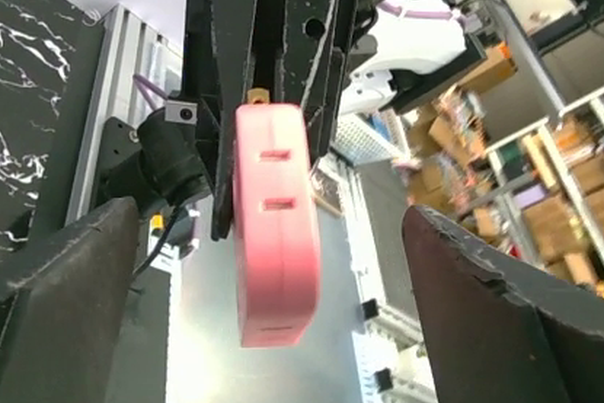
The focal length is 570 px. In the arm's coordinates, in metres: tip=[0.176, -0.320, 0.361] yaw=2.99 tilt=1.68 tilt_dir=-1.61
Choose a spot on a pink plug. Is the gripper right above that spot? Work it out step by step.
Pink plug: at (277, 227)
Going straight down, the gripper lands: below the image
Offset right in the image ≈ -0.011 m
Offset up in the image ≈ -0.016 m (as if seen from straight overhead; perspective puts the point's pixel above the landing spot)
Image right, in the arm's axes = (cos(yaw), sin(yaw)) = (cos(2.99), sin(2.99)) = (-0.989, 0.151)
Image up, in the arm's axes = (-sin(yaw), cos(yaw)) = (-0.151, -0.989)
Move = offset right × image right + offset up × image up = -0.011 × (-0.989, 0.151) + (-0.016) × (-0.151, -0.989) = (0.013, 0.014) m
Target = tip + move = (0.176, -0.320) + (0.013, 0.014) = (0.189, -0.306) m
Distance to move = √(0.013² + 0.014²) = 0.019 m
Lined up (within 0.02 m)? 0.019 < 0.02, so yes
